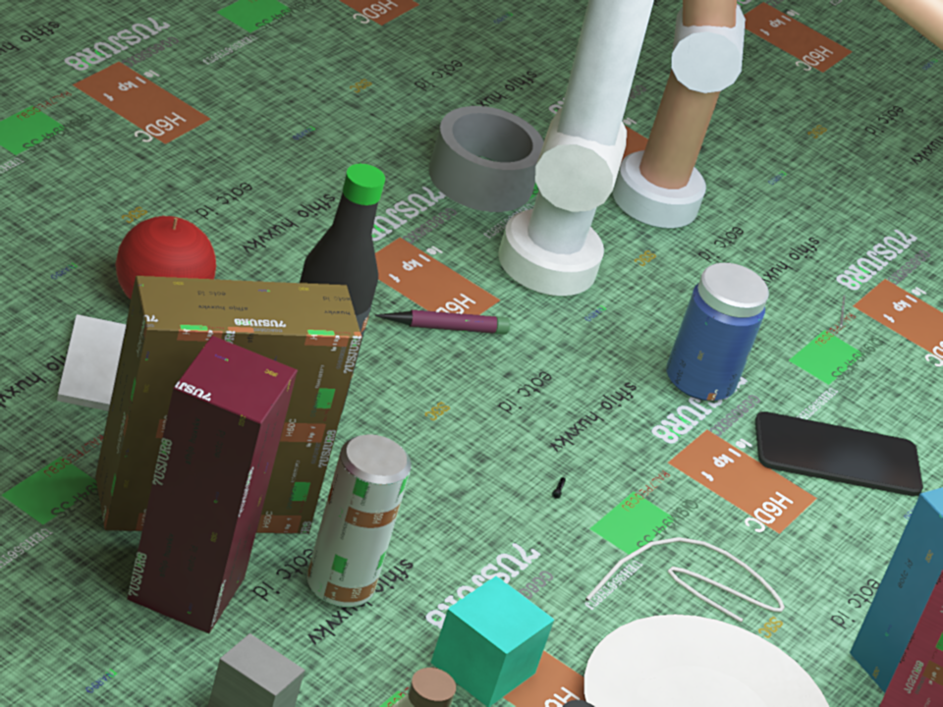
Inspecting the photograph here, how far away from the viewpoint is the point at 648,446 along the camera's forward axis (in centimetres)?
235.5

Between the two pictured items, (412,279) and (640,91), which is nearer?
(412,279)

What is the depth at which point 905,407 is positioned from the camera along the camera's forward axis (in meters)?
2.481

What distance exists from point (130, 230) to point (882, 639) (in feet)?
2.284

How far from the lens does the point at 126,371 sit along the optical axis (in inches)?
81.40

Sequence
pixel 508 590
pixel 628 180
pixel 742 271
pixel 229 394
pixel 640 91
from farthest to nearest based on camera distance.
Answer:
pixel 640 91 → pixel 628 180 → pixel 742 271 → pixel 508 590 → pixel 229 394

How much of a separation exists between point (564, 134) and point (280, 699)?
0.649 metres

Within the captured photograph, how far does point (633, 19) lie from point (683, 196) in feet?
0.987

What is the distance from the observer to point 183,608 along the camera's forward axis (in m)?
2.058

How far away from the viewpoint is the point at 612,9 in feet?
7.625

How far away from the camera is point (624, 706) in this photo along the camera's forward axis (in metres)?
2.096

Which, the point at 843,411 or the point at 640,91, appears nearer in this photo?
the point at 843,411

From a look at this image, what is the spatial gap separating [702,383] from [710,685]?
13.63 inches

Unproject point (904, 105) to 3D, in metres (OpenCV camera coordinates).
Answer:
(0.442, -0.254, 2.881)

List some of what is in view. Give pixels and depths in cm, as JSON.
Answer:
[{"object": "phone", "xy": [838, 454], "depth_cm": 239.3}, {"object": "box", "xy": [210, 483], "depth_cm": 198.3}]

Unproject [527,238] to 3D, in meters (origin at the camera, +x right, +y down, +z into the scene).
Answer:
(0.050, -0.102, 2.485)

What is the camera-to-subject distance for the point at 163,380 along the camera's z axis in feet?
6.685

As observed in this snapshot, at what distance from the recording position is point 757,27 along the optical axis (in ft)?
9.631
